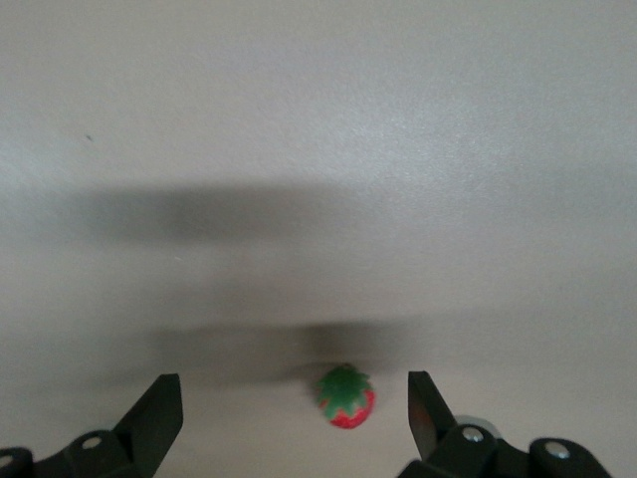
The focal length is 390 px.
Guess how far point 550,238 is from the lens. Answer in inches. Leave out the unit. 8.3
How far does point 318,201 lie from the point of view of this shot, in inches? Leave out the unit. 8.0
Depth reading at point 162,366, in inches? Leave out the unit. 8.5
